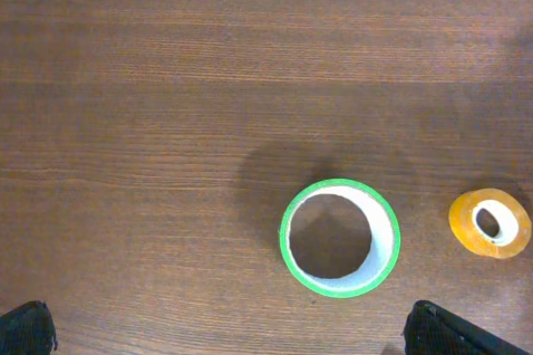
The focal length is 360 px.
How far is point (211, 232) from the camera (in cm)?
33.3
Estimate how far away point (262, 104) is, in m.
0.343
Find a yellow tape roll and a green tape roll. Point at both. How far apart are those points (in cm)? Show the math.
Yellow tape roll: at (502, 246), depth ≈ 29.1 cm
Green tape roll: at (356, 284), depth ≈ 27.4 cm
Offset in the image plane ≈ 12.8 cm
Depth offset = 29.1 - 27.4 = 1.7 cm
Straight-line distance = √(offset in the image plane² + depth offset²) = √(12.8² + 1.7²) = 12.9 cm
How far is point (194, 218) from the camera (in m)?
0.336
